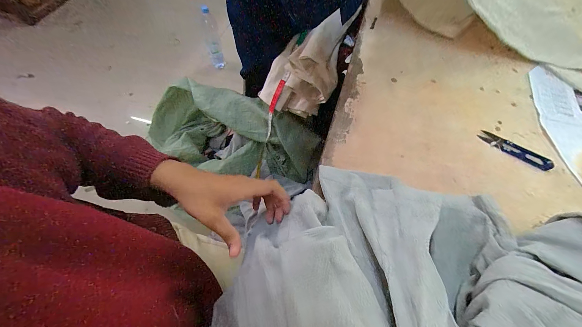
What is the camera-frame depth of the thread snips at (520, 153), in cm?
39.3
